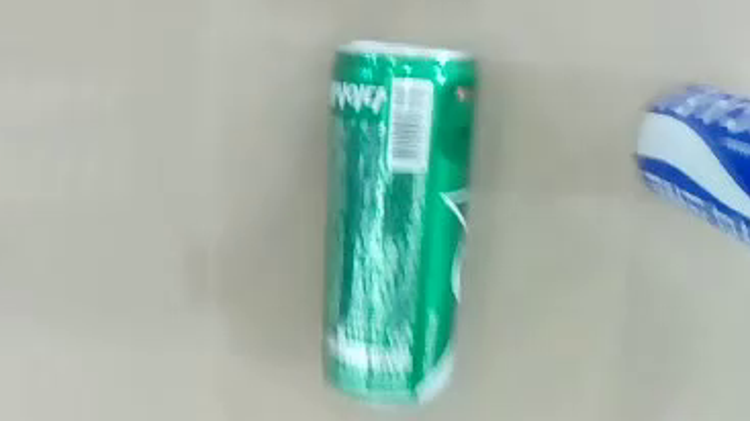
In reality, the green can at pixel (399, 99) is 49mm wide.
At its longest, the green can at pixel (399, 99) measures roughly 129mm.
The distance from the camera to the green can at pixel (399, 99) is 235mm.
